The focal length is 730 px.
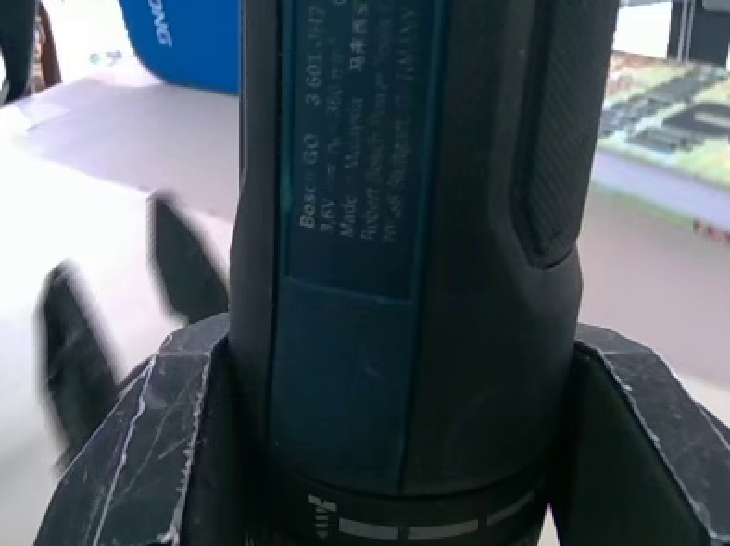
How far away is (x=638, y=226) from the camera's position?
15.49 inches

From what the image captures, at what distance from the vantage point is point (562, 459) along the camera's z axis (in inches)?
3.26

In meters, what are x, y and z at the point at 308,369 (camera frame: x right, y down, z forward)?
(-0.005, 0.009, 0.069)

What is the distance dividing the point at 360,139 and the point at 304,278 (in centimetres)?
1.4

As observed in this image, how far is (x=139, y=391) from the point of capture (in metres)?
0.07

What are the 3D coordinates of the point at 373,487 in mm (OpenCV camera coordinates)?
(1, 21, 72)

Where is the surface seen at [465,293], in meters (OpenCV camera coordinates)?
(0.009, 0.002, 0.064)

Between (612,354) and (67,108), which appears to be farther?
(67,108)

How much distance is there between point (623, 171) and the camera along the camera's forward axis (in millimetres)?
414

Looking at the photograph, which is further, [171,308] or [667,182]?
[667,182]

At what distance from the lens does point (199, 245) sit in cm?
21.3

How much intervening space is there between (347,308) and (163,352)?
2.5 centimetres

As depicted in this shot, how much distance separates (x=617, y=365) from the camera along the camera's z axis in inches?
2.97

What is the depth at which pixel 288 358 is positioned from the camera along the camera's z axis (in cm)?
7.0

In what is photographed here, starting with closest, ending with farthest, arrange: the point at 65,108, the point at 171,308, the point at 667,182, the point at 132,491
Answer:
the point at 132,491 < the point at 171,308 < the point at 667,182 < the point at 65,108

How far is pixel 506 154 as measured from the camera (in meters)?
0.06

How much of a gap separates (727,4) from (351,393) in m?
0.84

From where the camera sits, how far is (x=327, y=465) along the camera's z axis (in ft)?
0.24

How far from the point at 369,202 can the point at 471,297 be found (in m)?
0.01

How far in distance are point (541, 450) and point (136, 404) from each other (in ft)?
0.14

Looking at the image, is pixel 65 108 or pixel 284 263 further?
pixel 65 108

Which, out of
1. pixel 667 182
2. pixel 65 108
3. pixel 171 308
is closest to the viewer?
pixel 171 308

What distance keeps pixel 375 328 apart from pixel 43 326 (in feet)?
0.49
